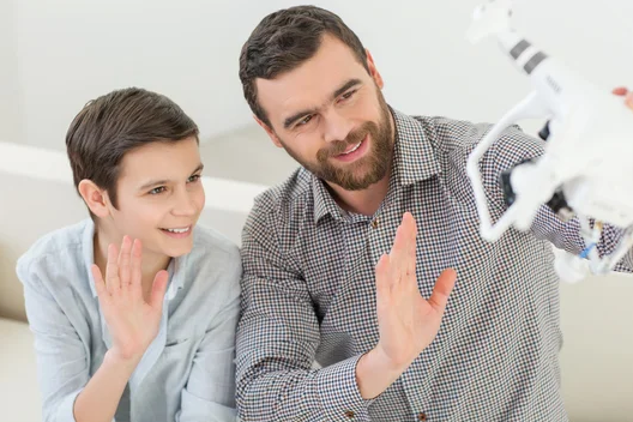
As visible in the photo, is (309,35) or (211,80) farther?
(211,80)

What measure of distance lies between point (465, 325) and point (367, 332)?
6.5 inches

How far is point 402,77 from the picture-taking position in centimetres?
328

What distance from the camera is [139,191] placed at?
136cm

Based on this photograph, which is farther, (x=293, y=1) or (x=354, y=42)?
(x=293, y=1)

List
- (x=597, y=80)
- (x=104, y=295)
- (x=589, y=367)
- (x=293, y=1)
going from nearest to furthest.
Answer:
1. (x=104, y=295)
2. (x=589, y=367)
3. (x=597, y=80)
4. (x=293, y=1)

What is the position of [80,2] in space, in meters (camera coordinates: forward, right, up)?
(3.11, -0.84, 0.74)

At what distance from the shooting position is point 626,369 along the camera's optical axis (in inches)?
66.9

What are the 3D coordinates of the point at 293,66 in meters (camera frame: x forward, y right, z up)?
(1.32, -0.04, 0.22)

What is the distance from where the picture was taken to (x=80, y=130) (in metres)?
1.40

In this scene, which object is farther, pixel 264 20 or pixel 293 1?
pixel 293 1

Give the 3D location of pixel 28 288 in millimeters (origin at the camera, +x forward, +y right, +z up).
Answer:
(1457, -481, -129)

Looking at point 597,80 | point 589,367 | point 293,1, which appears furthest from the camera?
point 293,1

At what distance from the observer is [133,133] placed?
53.0 inches

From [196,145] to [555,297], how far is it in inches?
26.3

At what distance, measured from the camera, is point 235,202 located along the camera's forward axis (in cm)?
178

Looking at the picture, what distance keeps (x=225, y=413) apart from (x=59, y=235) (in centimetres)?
42

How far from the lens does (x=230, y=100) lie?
3.70 m

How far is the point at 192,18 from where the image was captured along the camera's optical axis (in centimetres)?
340

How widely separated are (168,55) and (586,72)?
5.19 ft

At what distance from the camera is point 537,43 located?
9.32ft

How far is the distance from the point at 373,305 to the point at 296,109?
1.16 feet

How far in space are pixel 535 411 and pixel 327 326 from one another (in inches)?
14.7
